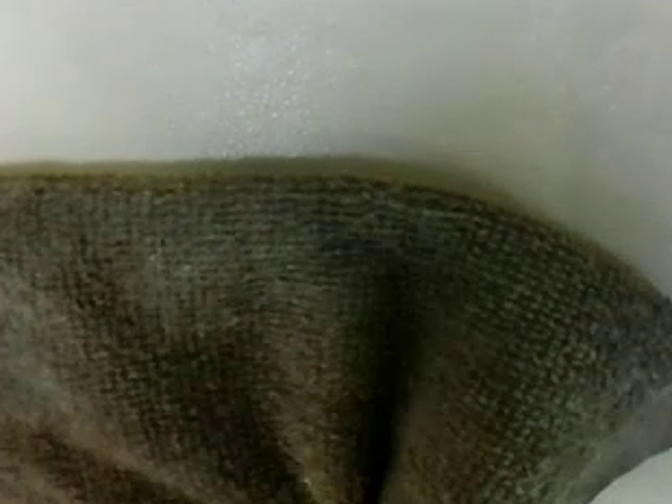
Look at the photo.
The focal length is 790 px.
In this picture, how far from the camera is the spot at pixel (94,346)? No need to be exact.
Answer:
The spot at pixel (94,346) sits about 13 cm away.
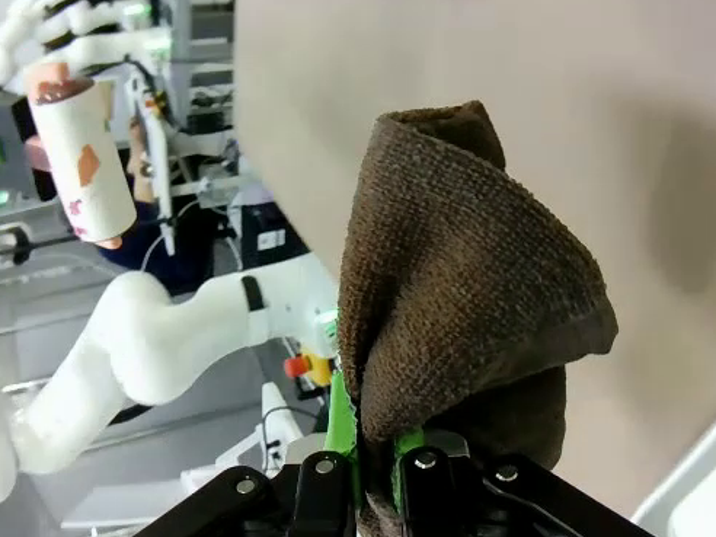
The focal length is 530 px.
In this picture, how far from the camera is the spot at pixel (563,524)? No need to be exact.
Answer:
The spot at pixel (563,524) sits about 8 cm away.
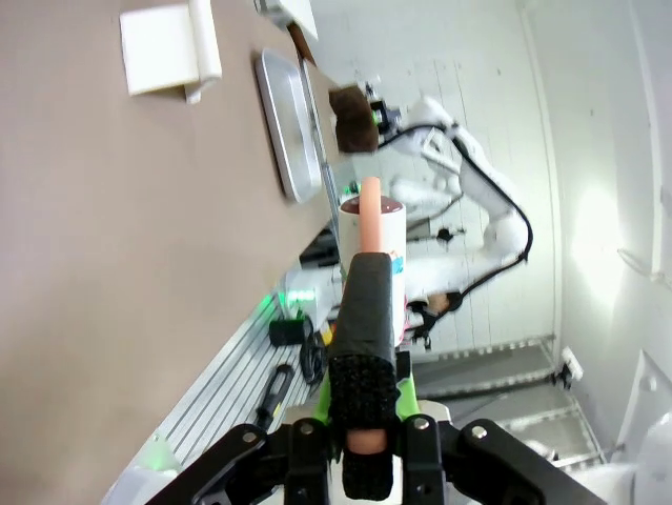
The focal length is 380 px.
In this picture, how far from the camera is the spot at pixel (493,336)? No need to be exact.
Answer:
The spot at pixel (493,336) sits about 422 cm away.
